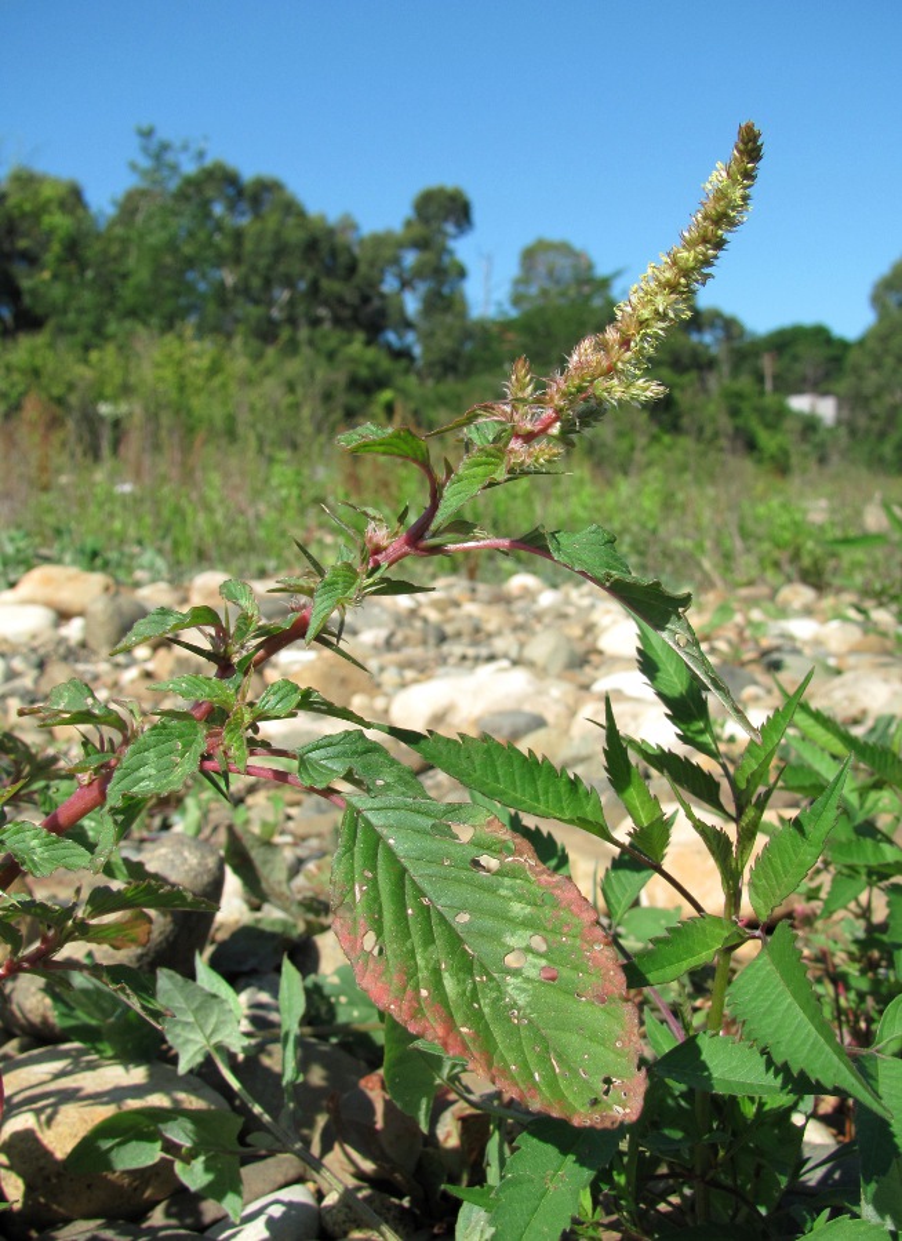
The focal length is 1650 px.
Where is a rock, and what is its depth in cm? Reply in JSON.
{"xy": [476, 699], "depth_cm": 137.9}
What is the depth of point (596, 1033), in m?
0.542
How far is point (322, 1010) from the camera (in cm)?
80.2
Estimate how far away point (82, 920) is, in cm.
61.3
